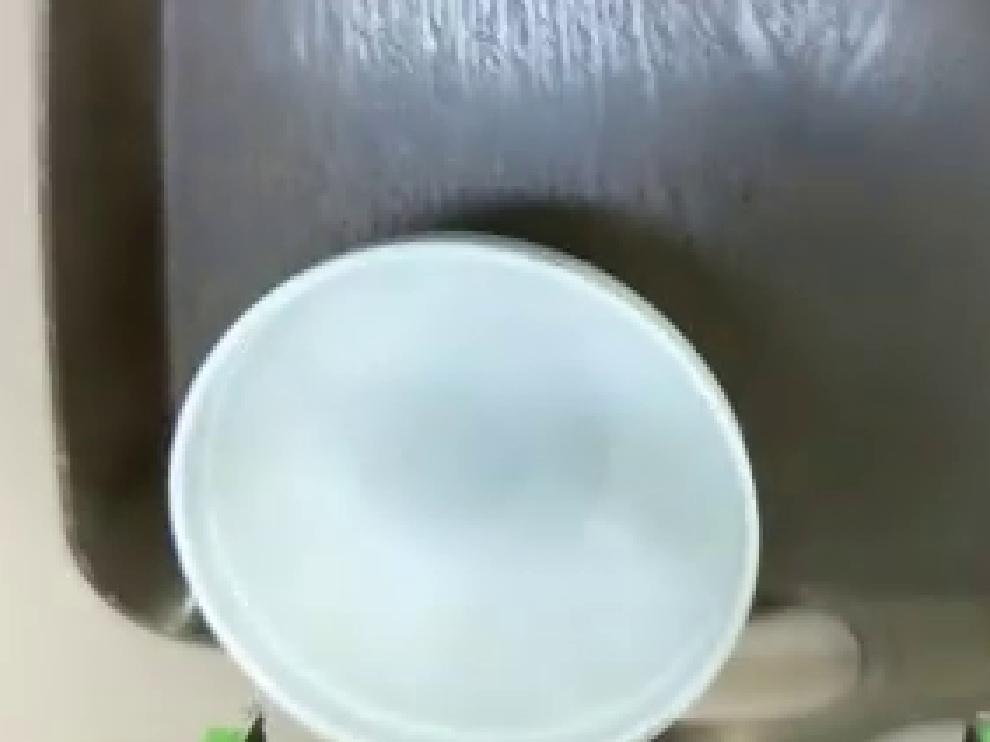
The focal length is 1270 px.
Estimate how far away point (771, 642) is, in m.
0.30
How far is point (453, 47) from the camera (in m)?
0.26
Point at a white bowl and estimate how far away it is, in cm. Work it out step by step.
Position in the image: (463, 488)
Edges: (173, 507), (753, 507)
Size in pixels = 753 − 173 = 580 px
Physical size ≈ 11.6 cm
Depth = focal length × physical size / size in pixels = 1270 × 11.6 / 580 = 25.4 cm
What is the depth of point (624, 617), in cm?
26.7
